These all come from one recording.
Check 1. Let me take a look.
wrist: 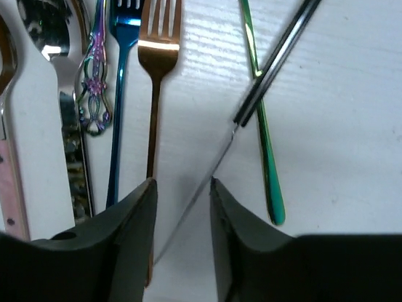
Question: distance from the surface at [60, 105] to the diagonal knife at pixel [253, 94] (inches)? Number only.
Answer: 4.8

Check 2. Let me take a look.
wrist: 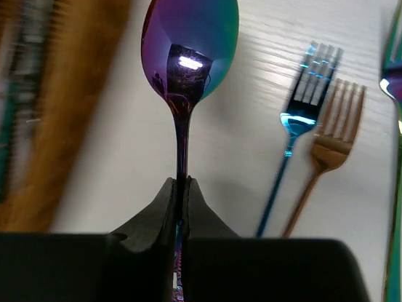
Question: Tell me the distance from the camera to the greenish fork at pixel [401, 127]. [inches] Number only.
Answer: 7.1

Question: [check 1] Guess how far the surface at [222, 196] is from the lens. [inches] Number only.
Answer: 4.5

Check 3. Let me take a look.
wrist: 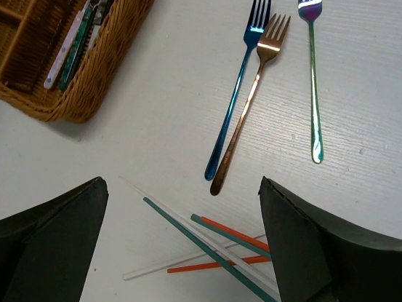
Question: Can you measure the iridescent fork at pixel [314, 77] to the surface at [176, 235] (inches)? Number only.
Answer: 8.8

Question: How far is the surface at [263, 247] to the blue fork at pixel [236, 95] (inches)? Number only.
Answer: 6.4

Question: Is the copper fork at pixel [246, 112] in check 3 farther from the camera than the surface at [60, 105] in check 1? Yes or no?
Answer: Yes.

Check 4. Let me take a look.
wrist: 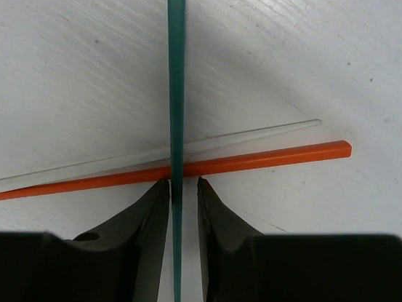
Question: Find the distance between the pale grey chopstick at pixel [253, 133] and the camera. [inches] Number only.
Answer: 5.6

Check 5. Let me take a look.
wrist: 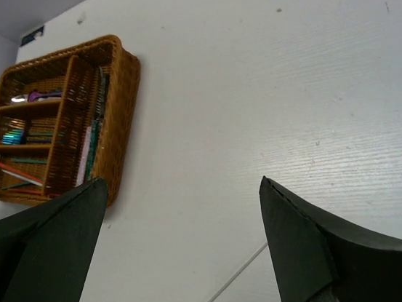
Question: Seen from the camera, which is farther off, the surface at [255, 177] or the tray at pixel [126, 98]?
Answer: tray at pixel [126, 98]

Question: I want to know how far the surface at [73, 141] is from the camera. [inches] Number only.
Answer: 20.3

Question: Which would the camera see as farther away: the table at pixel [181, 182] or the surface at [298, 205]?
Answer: table at pixel [181, 182]

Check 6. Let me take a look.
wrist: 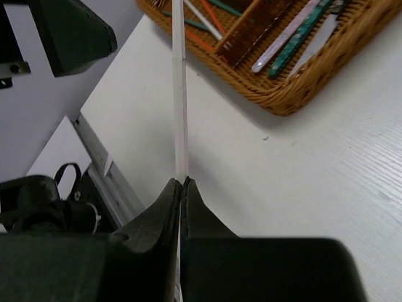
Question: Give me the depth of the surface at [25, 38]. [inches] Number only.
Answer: 21.3

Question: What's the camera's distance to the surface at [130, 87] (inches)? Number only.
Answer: 21.6

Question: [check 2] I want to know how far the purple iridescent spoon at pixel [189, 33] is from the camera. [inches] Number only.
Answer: 4.6

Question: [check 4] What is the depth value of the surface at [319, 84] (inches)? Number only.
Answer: 5.2

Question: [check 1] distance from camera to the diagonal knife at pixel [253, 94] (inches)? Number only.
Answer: 6.6

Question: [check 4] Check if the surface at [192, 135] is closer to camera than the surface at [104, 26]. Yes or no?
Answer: No.

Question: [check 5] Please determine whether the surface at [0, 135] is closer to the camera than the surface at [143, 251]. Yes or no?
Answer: No.

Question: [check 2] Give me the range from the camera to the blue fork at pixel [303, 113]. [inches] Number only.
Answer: 7.5

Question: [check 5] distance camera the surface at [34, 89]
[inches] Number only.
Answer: 24.5

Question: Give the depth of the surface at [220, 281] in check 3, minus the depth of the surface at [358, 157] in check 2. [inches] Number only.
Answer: 4.3

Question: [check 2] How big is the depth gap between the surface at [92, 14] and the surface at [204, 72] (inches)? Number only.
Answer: 1.9

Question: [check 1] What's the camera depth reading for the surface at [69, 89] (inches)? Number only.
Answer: 7.0

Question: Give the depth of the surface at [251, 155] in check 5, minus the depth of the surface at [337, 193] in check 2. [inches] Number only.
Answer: 6.5

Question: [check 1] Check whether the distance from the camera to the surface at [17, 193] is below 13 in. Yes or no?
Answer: Yes.

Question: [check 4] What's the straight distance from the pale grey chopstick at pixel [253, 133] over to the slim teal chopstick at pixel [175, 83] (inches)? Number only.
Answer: 1.8

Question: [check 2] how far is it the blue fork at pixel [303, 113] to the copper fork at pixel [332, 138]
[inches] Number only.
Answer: 1.0

